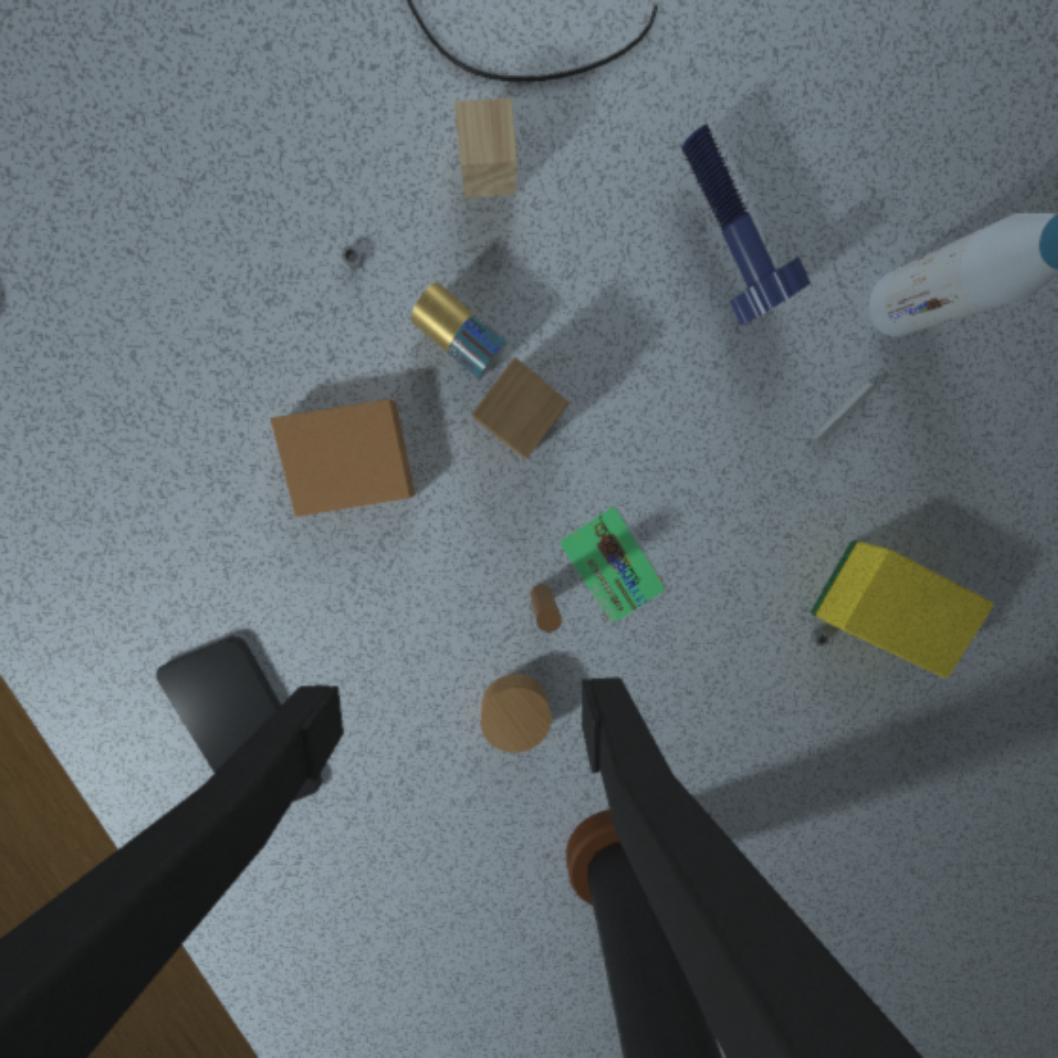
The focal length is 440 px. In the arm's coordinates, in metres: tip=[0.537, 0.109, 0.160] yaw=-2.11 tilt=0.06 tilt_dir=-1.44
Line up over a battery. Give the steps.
Battery: pixel (458, 329)
Going straight down, the gripper lands at: (486, 528)
Gap right in the picture ≈ -0.014 m
Gap up in the picture ≈ 0.142 m
Picture right, in the arm's axes = (cos(yaw), sin(yaw)) = (cos(-2.11), sin(-2.11)) = (-0.513, -0.858)
Picture up, in the arm's axes = (-sin(yaw), cos(yaw)) = (0.858, -0.513)
Move = gap right × picture right + gap up × picture up = -0.014 × (-0.513, -0.858) + 0.142 × (0.858, -0.513) = (0.129, -0.061) m
Target = tip + move = (0.537, 0.109) + (0.129, -0.061) = (0.666, 0.048) m
Distance to move = √(0.129² + (-0.061)²) = 0.143 m
Lined up already (within 0.02 m)? 0.143 ≥ 0.02, so no
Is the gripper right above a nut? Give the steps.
Nut: pixel (348, 252)
Going straight down, the gripper lands at: (486, 528)
Gap right in the picture ≈ -0.090 m
Gap up in the picture ≈ 0.201 m
Picture right, in the arm's axes = (cos(yaw), sin(yaw)) = (cos(-2.11), sin(-2.11)) = (-0.513, -0.858)
Picture up, in the arm's axes = (-sin(yaw), cos(yaw)) = (0.858, -0.513)
Move = gap right × picture right + gap up × picture up = -0.090 × (-0.513, -0.858) + 0.201 × (0.858, -0.513) = (0.219, -0.026) m
Target = tip + move = (0.537, 0.109) + (0.219, -0.026) = (0.756, 0.083) m
Distance to move = √(0.219² + (-0.026)²) = 0.221 m
Lined up (within 0.02 m)? 0.221 ≥ 0.02, so no
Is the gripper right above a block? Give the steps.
Block: pixel (520, 409)
Going straight down, the gripper lands at: (486, 528)
Gap right in the picture ≈ 0.027 m
Gap up in the picture ≈ 0.088 m
Picture right, in the arm's axes = (cos(yaw), sin(yaw)) = (cos(-2.11), sin(-2.11)) = (-0.513, -0.858)
Picture up, in the arm's axes = (-sin(yaw), cos(yaw)) = (0.858, -0.513)
Move = gap right × picture right + gap up × picture up = 0.027 × (-0.513, -0.858) + 0.088 × (0.858, -0.513) = (0.062, -0.068) m
Target = tip + move = (0.537, 0.109) + (0.062, -0.068) = (0.599, 0.041) m
Distance to move = √(0.062² + (-0.068)²) = 0.092 m
Lined up (within 0.02 m)? 0.092 ≥ 0.02, so no
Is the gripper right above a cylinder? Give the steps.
Cylinder: pixel (545, 609)
Going straight down, the gripper lands at: (486, 528)
Gap right in the picture ≈ 0.040 m
Gap up in the picture ≈ -0.049 m
Picture right, in the arm's axes = (cos(yaw), sin(yaw)) = (cos(-2.11), sin(-2.11)) = (-0.513, -0.858)
Picture up, in the arm's axes = (-sin(yaw), cos(yaw)) = (0.858, -0.513)
Move = gap right × picture right + gap up × picture up = 0.040 × (-0.513, -0.858) + (-0.049) × (0.858, -0.513) = (-0.063, -0.009) m
Target = tip + move = (0.537, 0.109) + (-0.063, -0.009) = (0.474, 0.100) m
Distance to move = √((-0.063)² + (-0.009)²) = 0.064 m
Lined up (within 0.02 m)? 0.064 ≥ 0.02, so no
